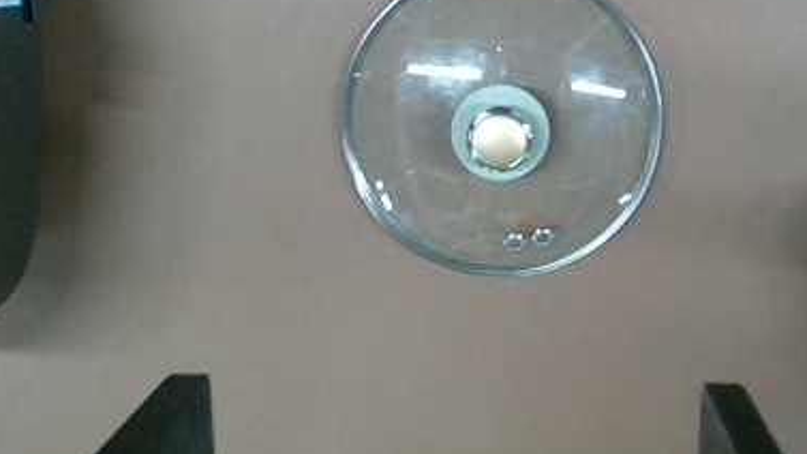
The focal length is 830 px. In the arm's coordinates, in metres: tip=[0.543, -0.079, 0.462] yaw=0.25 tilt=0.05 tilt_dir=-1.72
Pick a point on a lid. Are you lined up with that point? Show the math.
Lid: pixel (506, 110)
Spot straight below the gripper: (507, 123)
Error right in the picture ≈ -0.001 m
Error up in the picture ≈ 0.008 m
Picture right, in the arm's axes = (cos(yaw), sin(yaw)) = (cos(0.25), sin(0.25)) = (0.969, 0.247)
Picture up, in the arm's axes = (-sin(yaw), cos(yaw)) = (-0.247, 0.969)
Move = error right × picture right + error up × picture up = -0.001 × (0.969, 0.247) + 0.008 × (-0.247, 0.969) = (-0.003, 0.008) m
New position = tip + move = (0.543, -0.079) + (-0.003, 0.008) = (0.540, -0.071) m
Distance to move = √((-0.003)² + 0.008²) = 0.009 m
Lined up (within 0.02 m)? 0.009 < 0.02, so yes
